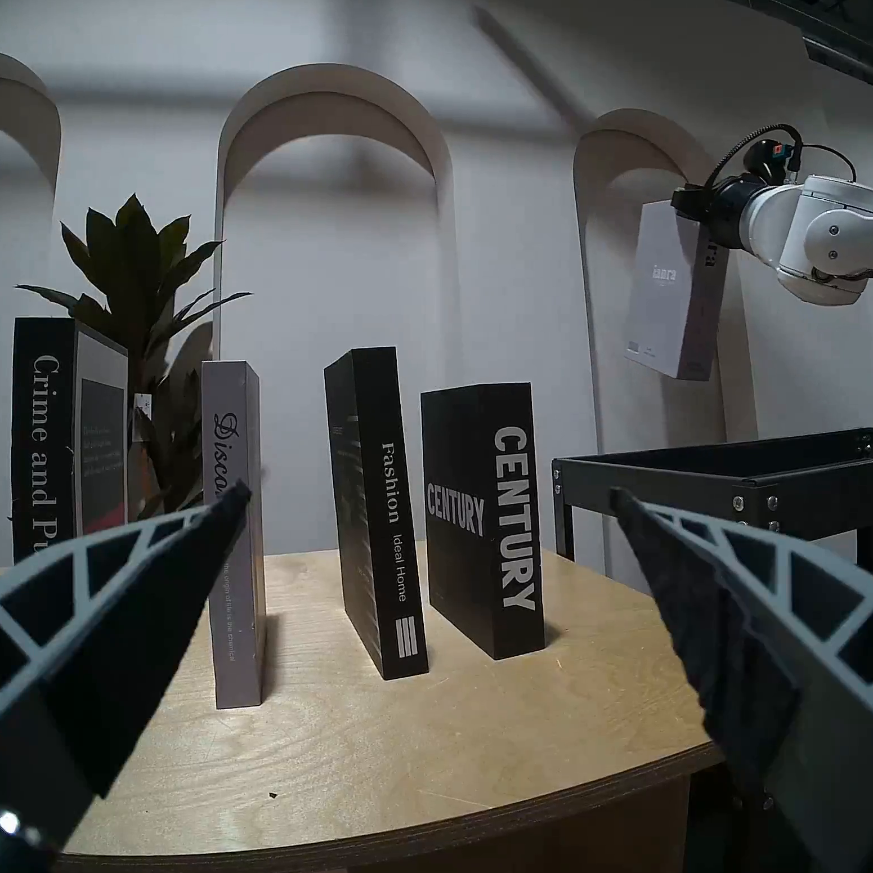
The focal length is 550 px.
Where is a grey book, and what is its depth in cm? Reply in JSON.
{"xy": [229, 384], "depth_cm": 37.2}
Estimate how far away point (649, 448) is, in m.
2.23
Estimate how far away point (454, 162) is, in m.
1.94
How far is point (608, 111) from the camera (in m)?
2.17
